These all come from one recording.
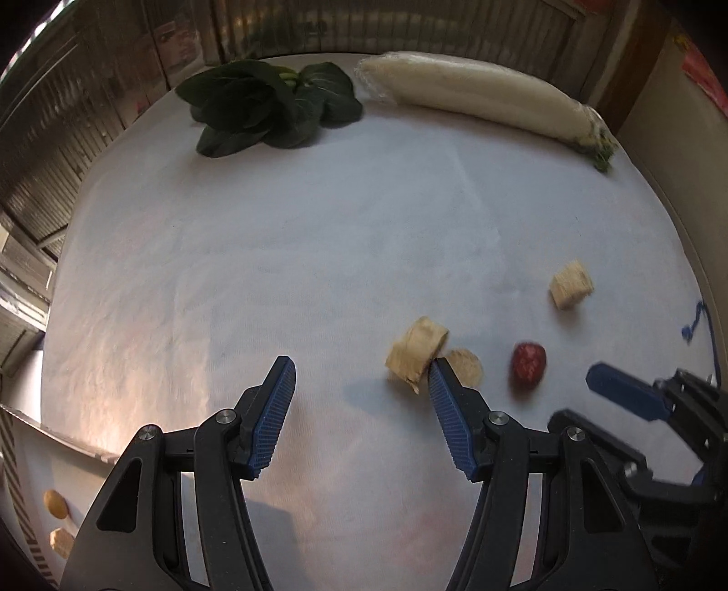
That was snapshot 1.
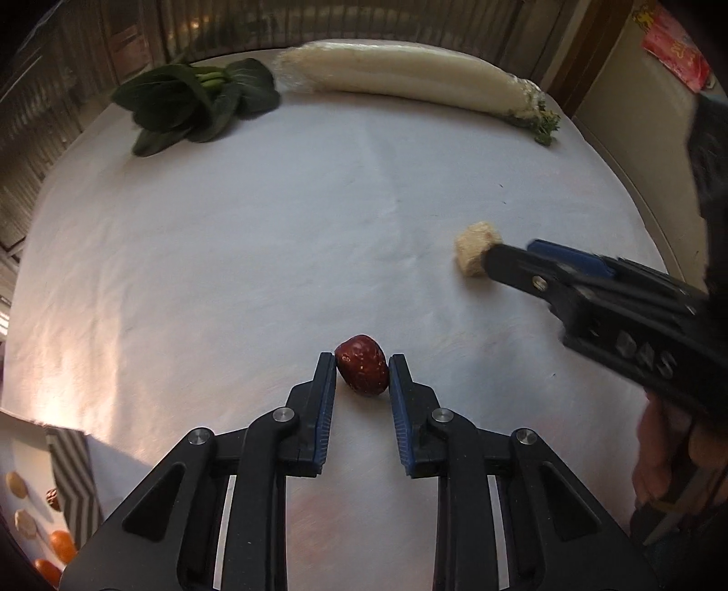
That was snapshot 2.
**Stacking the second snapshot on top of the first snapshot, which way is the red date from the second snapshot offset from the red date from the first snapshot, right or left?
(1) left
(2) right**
(1) left

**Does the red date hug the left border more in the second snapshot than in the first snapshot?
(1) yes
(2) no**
(1) yes

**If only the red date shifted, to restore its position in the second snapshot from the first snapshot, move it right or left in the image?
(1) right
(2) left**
(2) left

